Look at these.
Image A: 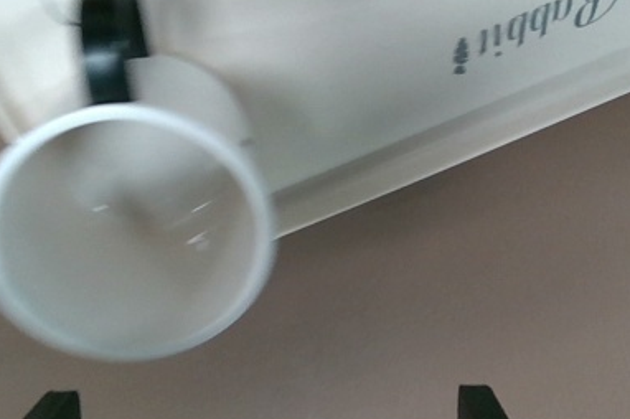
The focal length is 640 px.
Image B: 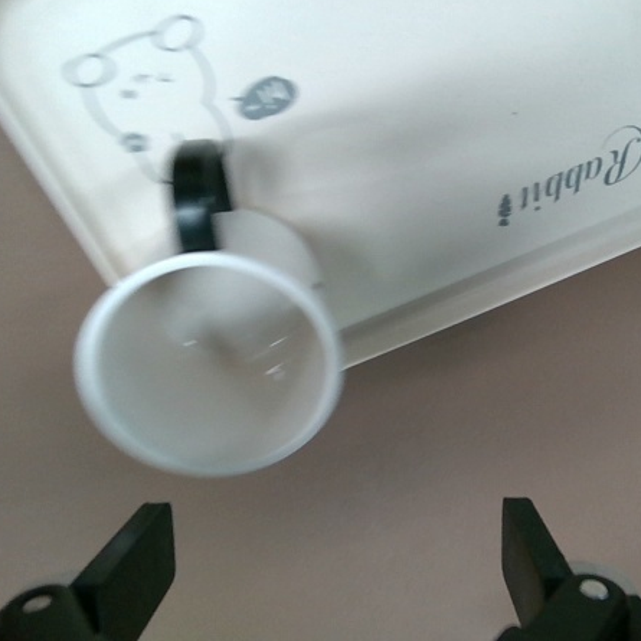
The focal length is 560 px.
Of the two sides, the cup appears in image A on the left.
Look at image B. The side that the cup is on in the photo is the left.
